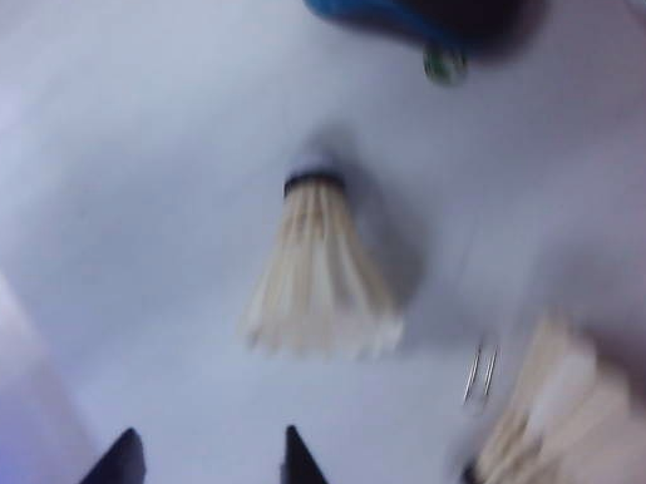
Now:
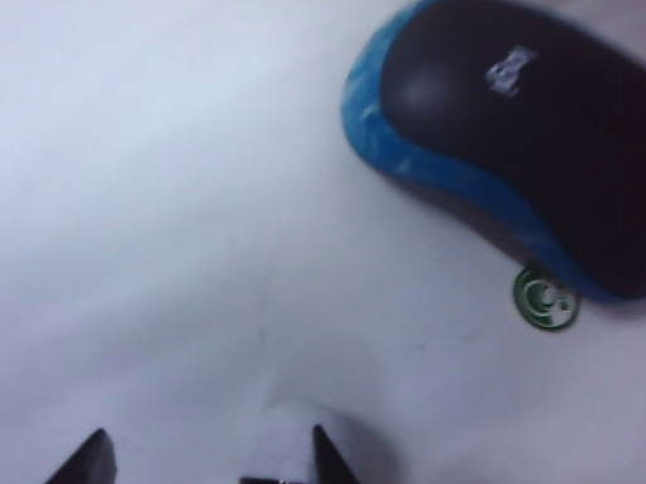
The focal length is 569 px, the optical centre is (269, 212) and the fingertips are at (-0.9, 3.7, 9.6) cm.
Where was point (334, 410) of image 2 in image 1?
[330, 145]
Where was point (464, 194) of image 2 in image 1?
[367, 11]
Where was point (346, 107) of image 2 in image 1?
out of view
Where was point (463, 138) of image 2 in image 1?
out of view
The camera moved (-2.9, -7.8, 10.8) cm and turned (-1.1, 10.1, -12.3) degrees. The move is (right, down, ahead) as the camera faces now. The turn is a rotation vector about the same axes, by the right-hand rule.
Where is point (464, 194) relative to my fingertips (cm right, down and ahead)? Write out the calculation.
Match in image 1: (367, 11)
Lens distortion: small
With the camera's turn undone = (367, 11) rotated by (1.1, -10.1, 12.3) degrees = (308, 18)
Parallax in y = 18 - 194 = -176 px
Pixels from centre = 18 - 212 = -194 px
Depth = (focal length * move down - pixels from centre * move ahead) / parallax = (569 * (-7.8) - (-194) * 10.8) / (-176) = (-4438.2 - (-2095.2)) / (-176) = -2343 / (-176) = 13.3 cm
Right of the camera = (x - centre x) * depth / focal length = (464 - 269) * 13.3 / 569 = 4.6 cm
Down from the camera = (y - centre y) * depth / focal length = (194 - 212) * 13.3 / 569 = -0.4 cm
Offset = (right, down, depth) - fingertips = (4.6, -0.4, 13.3) - (-0.9, 3.7, 9.6) = (5.5, -4.1, 3.7) cm
Would the fingertips close on that exact spot? no
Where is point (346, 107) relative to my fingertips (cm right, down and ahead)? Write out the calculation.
Match in image 1: out of view, so can't triangulate
Depth: about 14.6 cm
Right of the camera = (x - centre x) * depth / focal length = (346 - 269) * 14.6 / 569 = 2.0 cm
Down from the camera = (y - centre y) * depth / focal length = (107 - 212) * 14.6 / 569 = -2.7 cm
Offset = (right, down, depth) - fingertips = (2.0, -2.7, 14.6) - (-0.9, 3.7, 9.6) = (2.9, -6.4, 5.0) cm
Would the fingertips close on that exact spot? no
